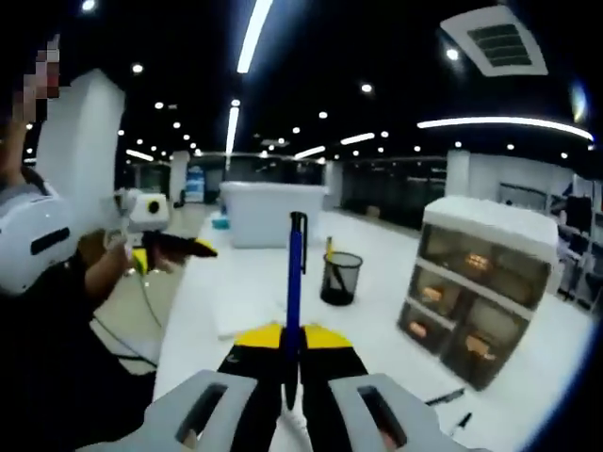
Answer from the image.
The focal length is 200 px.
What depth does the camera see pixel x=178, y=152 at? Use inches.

about 210.0 in

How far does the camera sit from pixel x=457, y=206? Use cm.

about 23.6 cm

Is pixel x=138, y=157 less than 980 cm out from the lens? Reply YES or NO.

YES

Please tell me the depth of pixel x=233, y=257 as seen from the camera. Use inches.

about 25.5 in

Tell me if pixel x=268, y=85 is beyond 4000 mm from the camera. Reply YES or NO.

NO

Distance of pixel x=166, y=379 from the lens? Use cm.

about 16.9 cm

